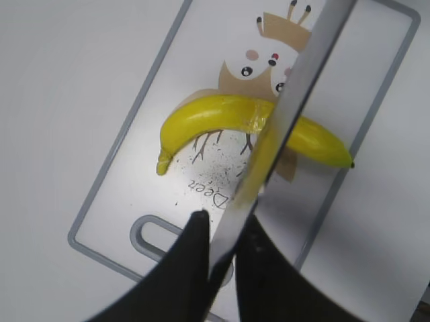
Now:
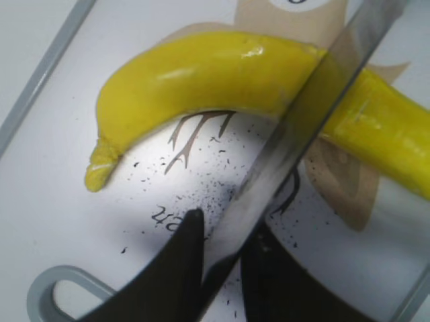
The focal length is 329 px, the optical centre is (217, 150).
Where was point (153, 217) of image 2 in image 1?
[189, 186]
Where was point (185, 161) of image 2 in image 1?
[201, 156]
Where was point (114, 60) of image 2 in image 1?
[163, 112]
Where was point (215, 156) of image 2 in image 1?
[215, 152]
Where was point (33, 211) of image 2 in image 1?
[130, 189]
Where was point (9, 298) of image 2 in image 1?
[120, 235]
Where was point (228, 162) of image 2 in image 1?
[222, 154]
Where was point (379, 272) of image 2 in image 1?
[303, 201]
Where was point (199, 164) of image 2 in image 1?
[208, 157]
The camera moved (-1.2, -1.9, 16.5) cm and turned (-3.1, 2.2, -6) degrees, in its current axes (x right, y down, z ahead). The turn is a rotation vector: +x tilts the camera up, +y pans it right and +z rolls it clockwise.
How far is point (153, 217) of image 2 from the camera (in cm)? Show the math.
Match in image 1: (189, 186)
Lens distortion: small
Corrected for the turn = (189, 186) rotated by (3.1, -2.2, 6) degrees = (174, 164)
Parallax in y = 164 - 217 = -53 px
Pixels from centre = 164 - 150 = 14 px
Depth = (focal length · move down - pixels from centre · move ahead) / parallax = (329 · (-1.9) - 14 · 16.5) / (-53) = (-625.1 - 231) / (-53) = -856.1 / (-53) = 16.2 cm
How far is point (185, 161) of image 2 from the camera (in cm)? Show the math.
Match in image 1: (201, 156)
Lens distortion: small
Corrected for the turn = (201, 156) rotated by (3.1, -2.2, 6) degrees = (189, 136)
Parallax in y = 136 - 161 = -25 px
Pixels from centre = 136 - 150 = -14 px
Depth = (focal length · move down - pixels from centre · move ahead) / parallax = (329 · (-1.9) - (-14) · 16.5) / (-25) = (-625.1 - (-231)) / (-25) = -394.1 / (-25) = 15.8 cm
